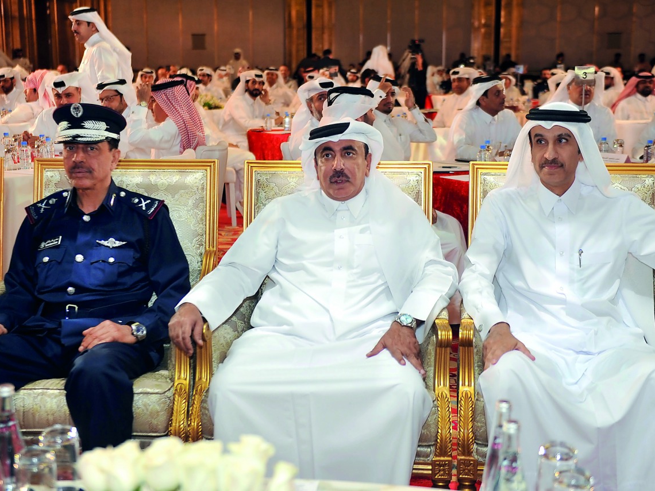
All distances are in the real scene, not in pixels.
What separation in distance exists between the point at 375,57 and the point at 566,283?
39.6 feet

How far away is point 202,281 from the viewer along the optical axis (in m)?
2.76

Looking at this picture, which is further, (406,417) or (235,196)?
(235,196)

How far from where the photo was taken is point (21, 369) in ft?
8.57

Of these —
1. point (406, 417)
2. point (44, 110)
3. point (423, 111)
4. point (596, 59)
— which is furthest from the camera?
point (596, 59)

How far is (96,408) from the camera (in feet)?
7.81

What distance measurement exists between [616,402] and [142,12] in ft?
66.6

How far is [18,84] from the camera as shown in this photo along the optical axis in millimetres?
11030

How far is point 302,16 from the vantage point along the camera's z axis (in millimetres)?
19815

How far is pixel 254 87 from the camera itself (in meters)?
10.6

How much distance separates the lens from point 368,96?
5140 millimetres

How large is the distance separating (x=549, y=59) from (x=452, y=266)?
731 inches

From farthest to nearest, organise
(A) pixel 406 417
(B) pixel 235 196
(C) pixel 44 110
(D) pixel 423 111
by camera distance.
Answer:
(D) pixel 423 111 → (B) pixel 235 196 → (C) pixel 44 110 → (A) pixel 406 417

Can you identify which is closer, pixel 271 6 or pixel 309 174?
pixel 309 174

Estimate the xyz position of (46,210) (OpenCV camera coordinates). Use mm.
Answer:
(-1099, -137, 2941)

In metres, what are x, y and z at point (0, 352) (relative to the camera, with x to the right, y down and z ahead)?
(-1.12, 0.37, 2.58)

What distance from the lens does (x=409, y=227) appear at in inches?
116

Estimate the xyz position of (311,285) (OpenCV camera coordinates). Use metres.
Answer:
(-0.06, 0.16, 2.90)

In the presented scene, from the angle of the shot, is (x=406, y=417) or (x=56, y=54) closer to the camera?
(x=406, y=417)

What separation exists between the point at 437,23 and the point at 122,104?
15270 mm

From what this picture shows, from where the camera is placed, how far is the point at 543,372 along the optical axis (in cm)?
245

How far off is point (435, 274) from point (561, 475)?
1.51 meters

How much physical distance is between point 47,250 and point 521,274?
1813 millimetres
